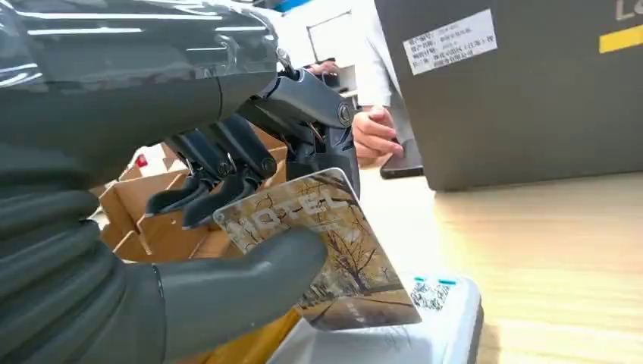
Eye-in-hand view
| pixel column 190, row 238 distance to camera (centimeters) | 24.2 |
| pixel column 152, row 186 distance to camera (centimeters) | 27.3 |
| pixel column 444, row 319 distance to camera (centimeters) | 15.3 |
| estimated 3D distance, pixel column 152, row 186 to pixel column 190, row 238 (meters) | 0.067 |
